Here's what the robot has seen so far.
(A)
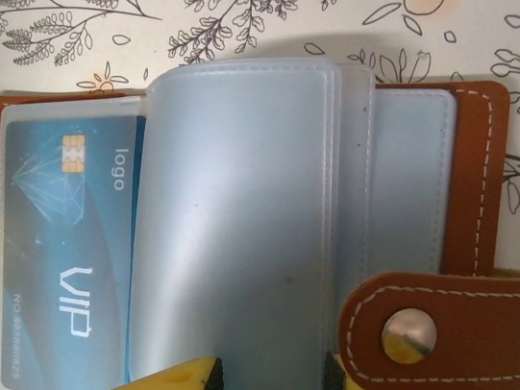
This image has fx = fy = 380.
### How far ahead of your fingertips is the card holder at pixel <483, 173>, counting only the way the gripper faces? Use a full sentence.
To be level with the card holder at pixel <483, 173>, the gripper must still advance 0.8cm.

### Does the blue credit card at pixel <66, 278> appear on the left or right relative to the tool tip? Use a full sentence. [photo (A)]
The lateral correction needed for the blue credit card at pixel <66, 278> is to the left.

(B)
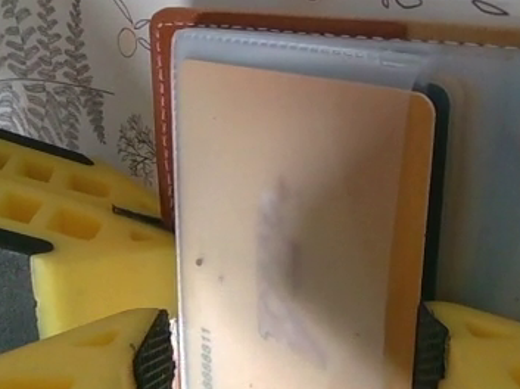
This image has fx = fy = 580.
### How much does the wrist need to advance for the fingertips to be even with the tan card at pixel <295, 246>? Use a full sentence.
Looking down the gripper's axis, the fingertips are behind the tan card at pixel <295, 246> by 1.2cm.

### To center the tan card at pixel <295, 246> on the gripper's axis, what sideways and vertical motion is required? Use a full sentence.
Centering the claw on the tan card at pixel <295, 246> means moving it 0.1cm right and 0.8cm up.

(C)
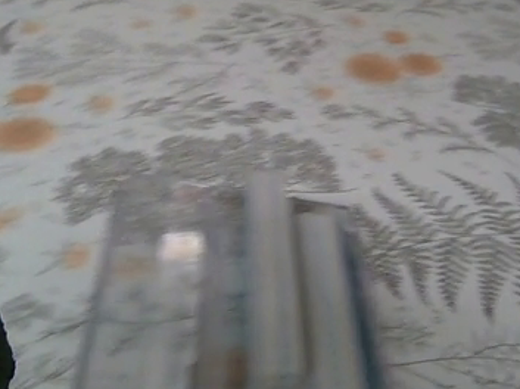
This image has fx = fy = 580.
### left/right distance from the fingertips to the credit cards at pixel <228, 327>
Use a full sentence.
The left/right displacement of the credit cards at pixel <228, 327> relative to the tool tip is 2.5cm left.

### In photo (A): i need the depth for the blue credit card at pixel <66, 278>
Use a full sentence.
From where the picture was taken, the blue credit card at pixel <66, 278> is about 11.0cm away.

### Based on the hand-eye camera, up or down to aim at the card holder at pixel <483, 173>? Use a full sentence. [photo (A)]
To aim directly at the card holder at pixel <483, 173>, the end effector must shift, in its own camera frame, up.

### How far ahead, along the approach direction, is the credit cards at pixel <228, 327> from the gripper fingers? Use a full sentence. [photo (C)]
For the fingertips to be even with the credit cards at pixel <228, 327>, the arm must advance 12.0cm.

